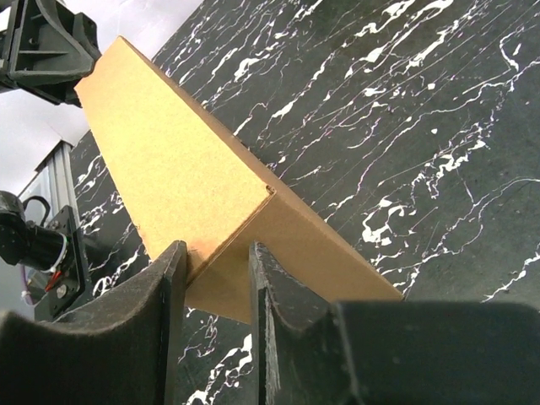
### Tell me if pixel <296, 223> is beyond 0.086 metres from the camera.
Yes

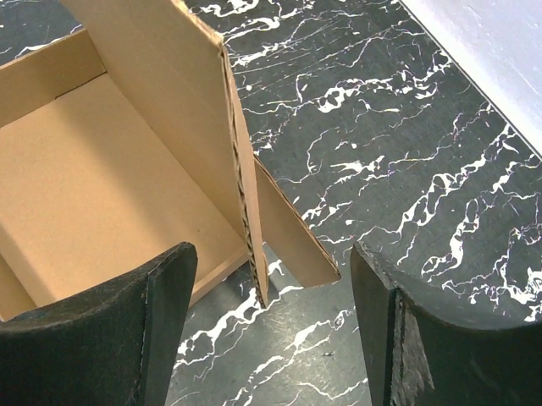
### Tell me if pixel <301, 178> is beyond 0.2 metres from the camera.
Yes

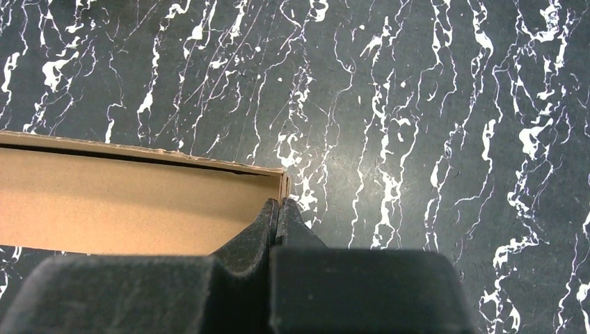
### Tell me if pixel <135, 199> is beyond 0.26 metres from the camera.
No

